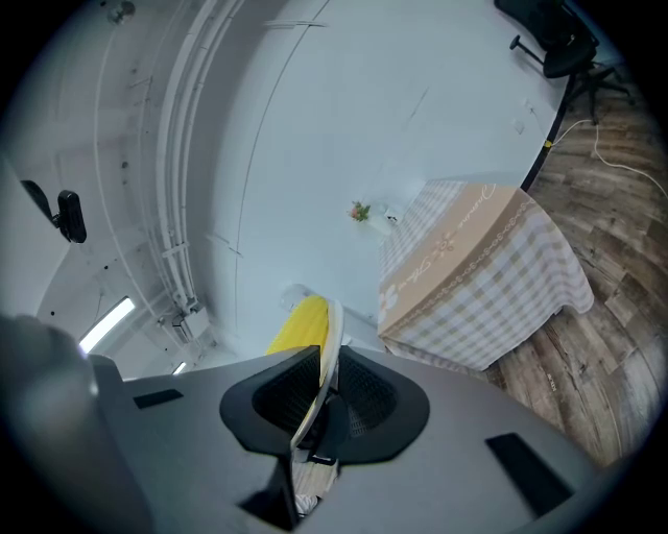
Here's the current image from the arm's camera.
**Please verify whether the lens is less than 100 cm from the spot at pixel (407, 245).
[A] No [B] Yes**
[B] Yes

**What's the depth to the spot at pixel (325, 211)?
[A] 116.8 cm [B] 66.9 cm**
[A] 116.8 cm

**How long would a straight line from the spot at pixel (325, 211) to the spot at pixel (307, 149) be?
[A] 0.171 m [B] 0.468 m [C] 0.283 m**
[B] 0.468 m

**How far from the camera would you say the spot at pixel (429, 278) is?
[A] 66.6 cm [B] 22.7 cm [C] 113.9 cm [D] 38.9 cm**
[D] 38.9 cm

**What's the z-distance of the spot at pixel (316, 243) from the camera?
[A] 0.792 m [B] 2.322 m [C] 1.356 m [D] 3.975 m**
[C] 1.356 m

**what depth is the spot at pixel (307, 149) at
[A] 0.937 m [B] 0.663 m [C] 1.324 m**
[A] 0.937 m

